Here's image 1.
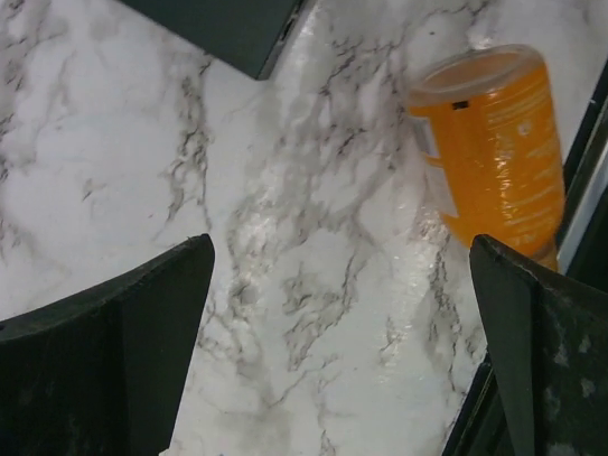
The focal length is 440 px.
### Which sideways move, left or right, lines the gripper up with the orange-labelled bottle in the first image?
right

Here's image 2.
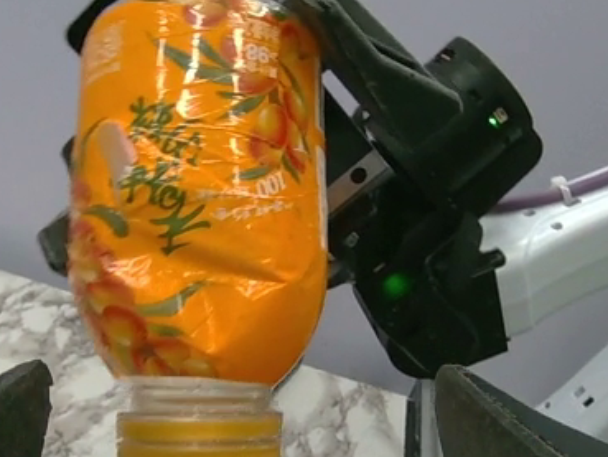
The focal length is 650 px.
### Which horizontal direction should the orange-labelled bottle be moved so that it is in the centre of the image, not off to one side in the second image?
right

